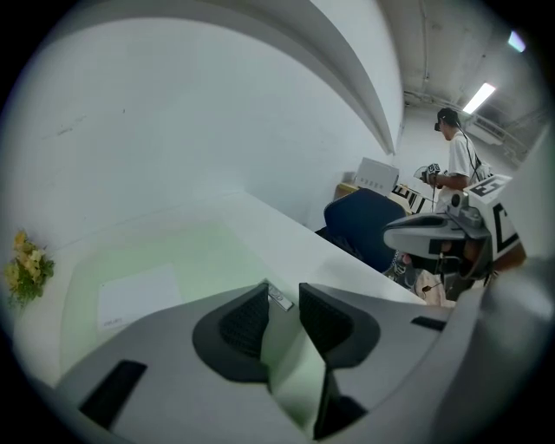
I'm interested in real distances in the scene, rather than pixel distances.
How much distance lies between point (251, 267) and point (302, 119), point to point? Close to 621 millimeters.
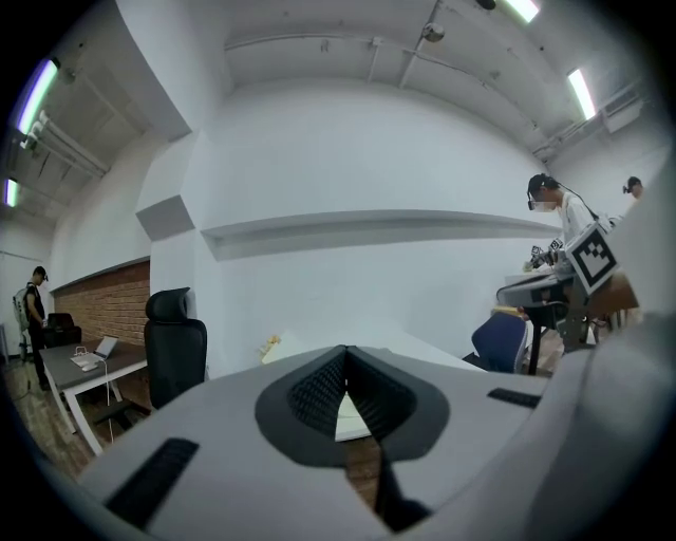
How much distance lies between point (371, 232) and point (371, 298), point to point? Close to 397 millimeters.
